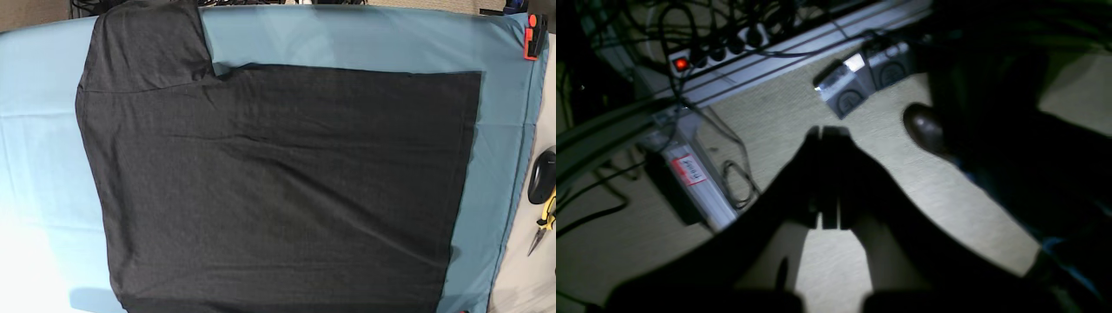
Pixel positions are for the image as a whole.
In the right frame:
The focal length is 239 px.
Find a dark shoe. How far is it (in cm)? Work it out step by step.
Pixel: (923, 127)
Opposite edges: (915, 142), (943, 130)
Size in the image = sqrt((943 - 915)**2 + (142 - 130)**2) = 30 px
True size ~ 7.8 cm
Distance from the camera = focal length * true size / size in the image = 239 * 7.8 / 30 = 62.1 cm
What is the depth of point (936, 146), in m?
0.647
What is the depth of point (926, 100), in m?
0.660
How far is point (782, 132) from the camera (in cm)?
65.4
